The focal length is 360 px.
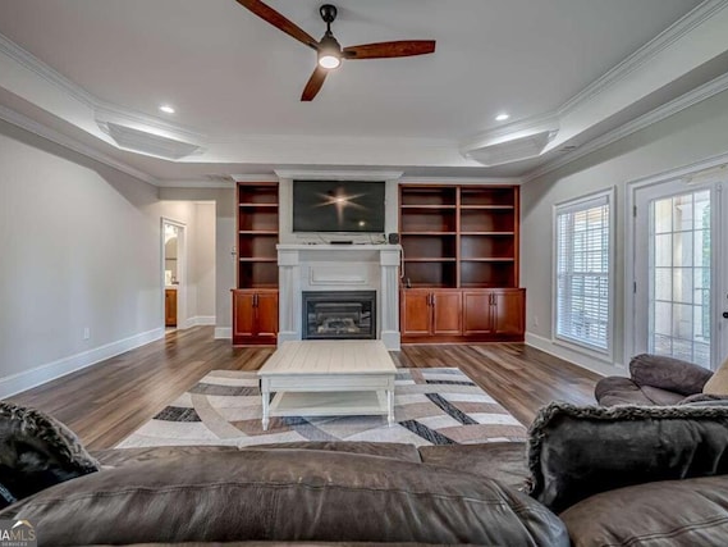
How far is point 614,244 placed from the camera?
12.4 ft

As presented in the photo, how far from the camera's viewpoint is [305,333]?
5216mm

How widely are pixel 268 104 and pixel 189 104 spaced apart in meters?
0.81

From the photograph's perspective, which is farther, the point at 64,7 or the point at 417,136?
the point at 417,136

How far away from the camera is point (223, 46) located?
9.03 feet

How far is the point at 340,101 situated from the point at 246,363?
124 inches

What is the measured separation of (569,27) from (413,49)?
116cm

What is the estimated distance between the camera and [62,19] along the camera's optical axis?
245cm

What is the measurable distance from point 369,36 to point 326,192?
269 cm

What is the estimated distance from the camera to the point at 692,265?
295cm

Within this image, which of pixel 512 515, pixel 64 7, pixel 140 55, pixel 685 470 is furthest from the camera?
pixel 140 55

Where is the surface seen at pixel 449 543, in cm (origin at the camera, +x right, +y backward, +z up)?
(12, -49, -37)

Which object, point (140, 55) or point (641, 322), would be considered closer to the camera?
point (140, 55)

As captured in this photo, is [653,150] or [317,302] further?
[317,302]

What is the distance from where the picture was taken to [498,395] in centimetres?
325

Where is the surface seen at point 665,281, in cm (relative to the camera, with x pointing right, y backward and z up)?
(271, -321, -7)

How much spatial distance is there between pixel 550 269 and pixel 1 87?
19.5ft

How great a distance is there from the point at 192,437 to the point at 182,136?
3.57 m

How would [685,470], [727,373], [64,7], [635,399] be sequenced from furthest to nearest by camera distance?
[64,7], [635,399], [727,373], [685,470]

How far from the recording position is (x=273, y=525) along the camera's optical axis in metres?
0.50

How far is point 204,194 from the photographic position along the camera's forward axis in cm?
585

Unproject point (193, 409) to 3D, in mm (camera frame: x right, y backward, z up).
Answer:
(-1389, -2920, -1106)

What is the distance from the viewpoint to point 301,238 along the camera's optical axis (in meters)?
5.26
